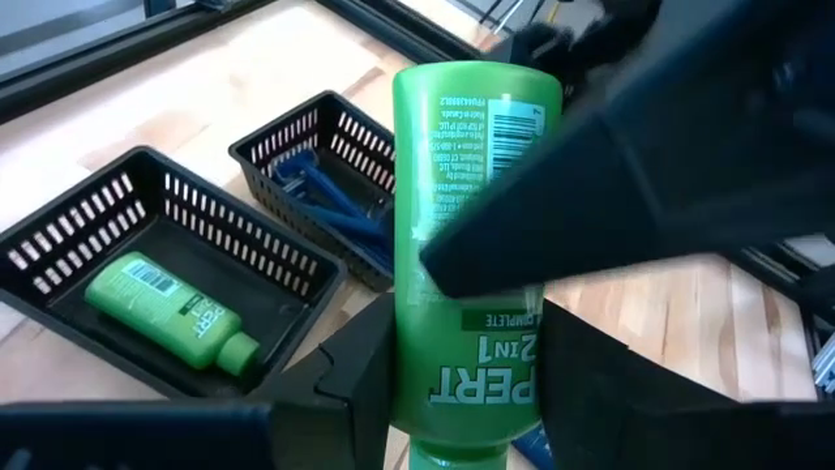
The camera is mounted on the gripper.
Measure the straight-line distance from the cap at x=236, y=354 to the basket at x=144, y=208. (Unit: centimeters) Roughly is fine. 12 cm
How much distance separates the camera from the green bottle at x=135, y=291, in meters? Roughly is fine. 0.24 m
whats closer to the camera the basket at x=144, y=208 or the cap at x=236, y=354 the cap
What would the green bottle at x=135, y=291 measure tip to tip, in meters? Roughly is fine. 0.10 m
